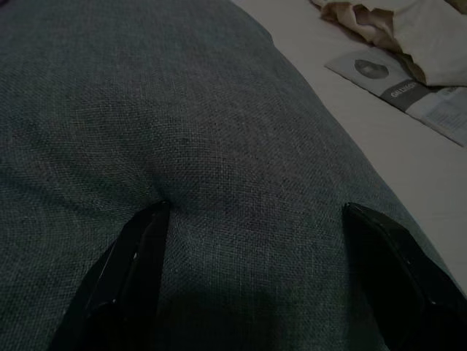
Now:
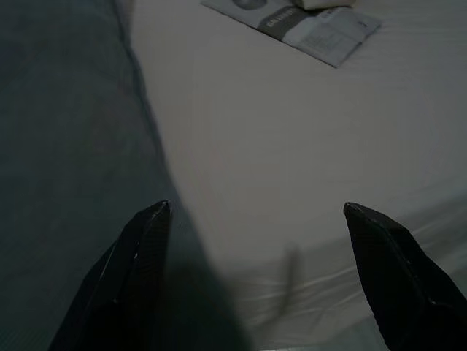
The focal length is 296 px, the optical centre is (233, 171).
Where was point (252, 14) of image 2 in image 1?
[375, 82]
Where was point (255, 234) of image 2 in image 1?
hidden
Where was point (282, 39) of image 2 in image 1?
[405, 111]
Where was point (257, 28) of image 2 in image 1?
[380, 96]
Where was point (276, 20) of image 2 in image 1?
[400, 91]
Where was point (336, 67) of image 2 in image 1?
[462, 146]
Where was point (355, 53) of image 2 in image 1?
out of view
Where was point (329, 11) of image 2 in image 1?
[450, 89]
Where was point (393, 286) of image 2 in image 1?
on the gripper
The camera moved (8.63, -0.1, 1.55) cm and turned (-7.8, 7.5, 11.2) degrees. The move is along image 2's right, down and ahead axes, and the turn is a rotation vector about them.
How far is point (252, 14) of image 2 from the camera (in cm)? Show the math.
In image 1: (375, 82)
Lens distortion: small
Without the rotation = (375, 82) rotated by (7.8, -7.5, -11.2) degrees = (313, 19)
Parallax in x = 313 - 252 = 61 px
Pixels from centre = 313 - 233 = 80 px
Depth = (focal length * move right - pixels from centre * move ahead) / parallax = (296 * 8.63 - 80 * 1.55) / 61 = (2554.48 - 124) / 61 = 2430.48 / 61 = 39.8 cm
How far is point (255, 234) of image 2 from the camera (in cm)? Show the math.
In image 1: hidden, so can't triangulate
Depth ~ 21.7 cm
